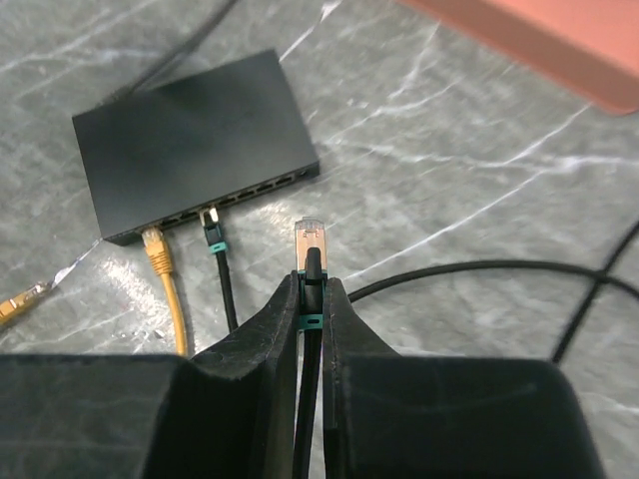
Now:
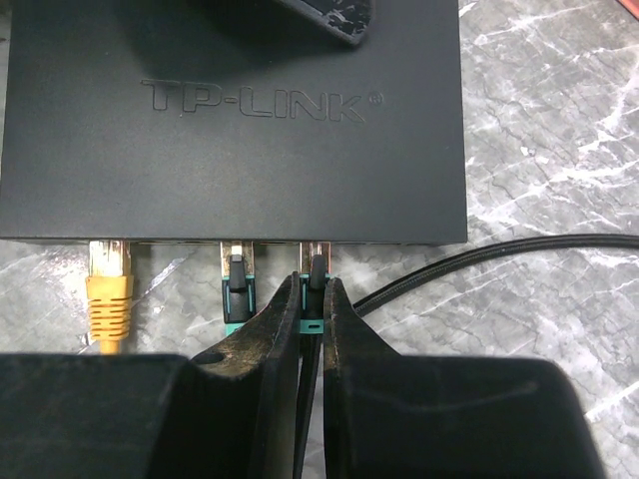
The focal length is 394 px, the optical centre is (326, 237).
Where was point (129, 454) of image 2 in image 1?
on the gripper
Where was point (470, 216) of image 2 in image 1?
[316, 142]
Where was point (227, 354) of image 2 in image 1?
on the gripper
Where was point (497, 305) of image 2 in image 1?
[336, 190]
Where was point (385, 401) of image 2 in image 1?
on the gripper
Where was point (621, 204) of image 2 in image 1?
[421, 123]
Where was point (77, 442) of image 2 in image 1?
on the gripper
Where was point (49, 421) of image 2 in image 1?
on the gripper
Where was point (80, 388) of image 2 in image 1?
on the gripper
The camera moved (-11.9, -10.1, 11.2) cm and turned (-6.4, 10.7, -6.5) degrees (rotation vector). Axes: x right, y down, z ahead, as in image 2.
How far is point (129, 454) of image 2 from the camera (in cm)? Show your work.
In image 1: it moves with the camera, so can't triangulate
Estimated depth ≈ 2.9 cm
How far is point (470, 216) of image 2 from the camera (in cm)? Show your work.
In image 1: (316, 142)
Lens distortion: small
With the camera's turn undone = (316, 142) rotated by (6.4, -10.7, 6.5) degrees = (254, 87)
Parallax in x = 254 - 470 = -216 px
Pixels from centre = 254 - 326 = -72 px
Depth = (focal length × move right - pixels from centre × move ahead) / parallax = (394 × (-11.9) - (-72) × 11.2) / (-216) = (-4688.6 - (-806.4)) / (-216) = -3882.2 / (-216) = 18.0 cm
